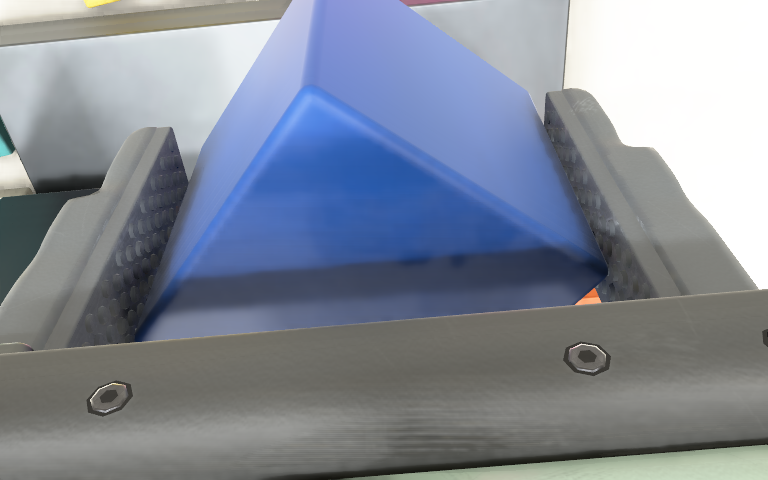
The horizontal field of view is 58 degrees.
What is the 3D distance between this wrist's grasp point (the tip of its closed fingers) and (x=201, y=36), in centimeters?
28.6

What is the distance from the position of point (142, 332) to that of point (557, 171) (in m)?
0.083

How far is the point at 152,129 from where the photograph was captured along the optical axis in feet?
0.508

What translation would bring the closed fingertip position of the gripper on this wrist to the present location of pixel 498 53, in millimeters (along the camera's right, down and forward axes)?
(76, -93, 260)

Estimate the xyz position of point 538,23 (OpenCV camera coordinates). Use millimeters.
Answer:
(93, -130, 412)

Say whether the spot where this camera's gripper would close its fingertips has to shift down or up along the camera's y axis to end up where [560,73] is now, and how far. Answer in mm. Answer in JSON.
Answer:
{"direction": "up", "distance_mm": 82}

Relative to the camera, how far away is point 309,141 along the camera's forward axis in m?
0.097

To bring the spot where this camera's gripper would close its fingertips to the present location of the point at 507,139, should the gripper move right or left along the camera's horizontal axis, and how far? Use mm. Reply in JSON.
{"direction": "right", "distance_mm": 28}

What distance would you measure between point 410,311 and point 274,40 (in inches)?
2.66

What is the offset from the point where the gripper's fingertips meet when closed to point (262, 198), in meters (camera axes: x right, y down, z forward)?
(-0.013, 0.016, -0.060)

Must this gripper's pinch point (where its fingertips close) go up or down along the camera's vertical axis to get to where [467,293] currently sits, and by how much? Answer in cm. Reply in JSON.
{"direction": "down", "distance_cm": 3.1}

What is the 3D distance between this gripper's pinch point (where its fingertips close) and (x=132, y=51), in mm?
305

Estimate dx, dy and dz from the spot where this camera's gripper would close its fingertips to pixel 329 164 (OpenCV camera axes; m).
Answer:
(-0.003, 0.011, -0.063)

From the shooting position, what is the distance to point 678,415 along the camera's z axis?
65 millimetres

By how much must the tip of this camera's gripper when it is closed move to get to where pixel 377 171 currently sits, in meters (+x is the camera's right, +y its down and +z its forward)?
(0.004, 0.012, -0.062)

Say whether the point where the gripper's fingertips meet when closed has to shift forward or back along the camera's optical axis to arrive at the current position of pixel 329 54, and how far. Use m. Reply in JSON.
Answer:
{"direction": "back", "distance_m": 0.058}

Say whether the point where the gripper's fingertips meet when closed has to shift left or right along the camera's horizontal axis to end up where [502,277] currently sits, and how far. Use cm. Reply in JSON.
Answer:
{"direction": "right", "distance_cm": 2.5}

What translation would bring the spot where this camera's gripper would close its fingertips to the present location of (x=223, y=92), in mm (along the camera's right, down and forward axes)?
(-96, -71, 270)

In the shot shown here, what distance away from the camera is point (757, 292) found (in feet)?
0.254
